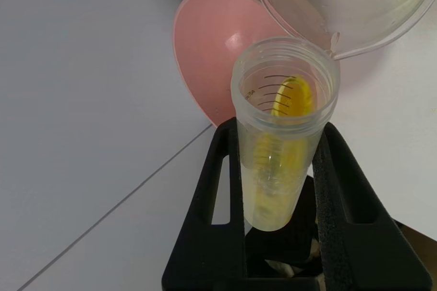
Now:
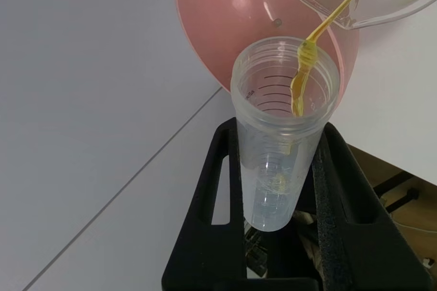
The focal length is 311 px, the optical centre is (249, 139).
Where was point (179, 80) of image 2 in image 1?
[168, 115]
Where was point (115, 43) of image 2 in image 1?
[110, 73]
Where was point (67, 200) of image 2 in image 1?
[40, 228]
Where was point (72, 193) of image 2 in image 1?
[46, 221]
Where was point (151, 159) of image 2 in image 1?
[132, 192]
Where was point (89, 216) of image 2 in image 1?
[60, 248]
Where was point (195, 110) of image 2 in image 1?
[180, 146]
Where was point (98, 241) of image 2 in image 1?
[66, 278]
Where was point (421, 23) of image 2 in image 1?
[395, 70]
